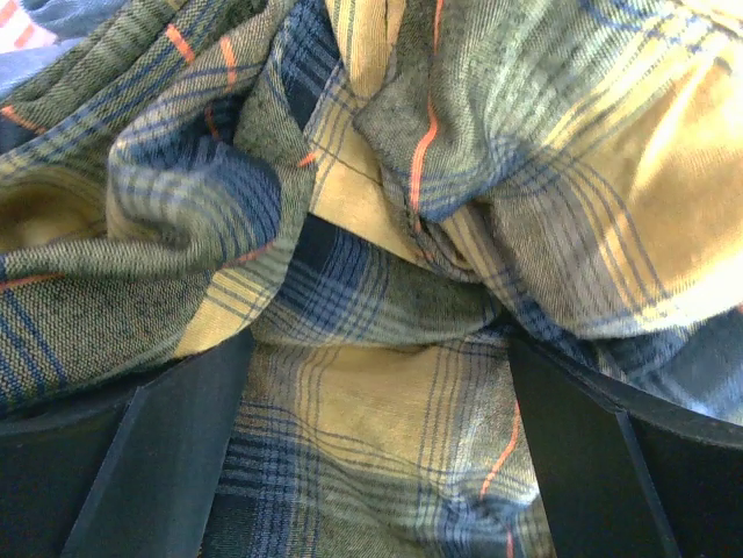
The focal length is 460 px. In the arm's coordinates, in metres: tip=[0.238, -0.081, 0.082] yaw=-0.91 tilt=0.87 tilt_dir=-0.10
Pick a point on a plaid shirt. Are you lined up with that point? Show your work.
Plaid shirt: at (460, 171)
Spot straight below the gripper: (376, 339)
Error right in the picture ≈ -0.011 m (measured in the arm's xy plane; from this camera angle, the point appears right of the landing spot)
Error up in the picture ≈ 0.056 m
Picture right, in the arm's axes = (cos(yaw), sin(yaw)) = (cos(-0.91), sin(-0.91)) = (0.614, -0.790)
Picture up, in the arm's axes = (-sin(yaw), cos(yaw)) = (0.790, 0.614)
Move = error right * picture right + error up * picture up = -0.011 * (0.614, -0.790) + 0.056 * (0.790, 0.614) = (0.037, 0.043) m
New position = tip + move = (0.238, -0.081) + (0.037, 0.043) = (0.275, -0.038) m
Distance to move = sqrt(0.037^2 + 0.043^2) = 0.057 m
Lined up (within 0.02 m)? 0.057 >= 0.02, so no
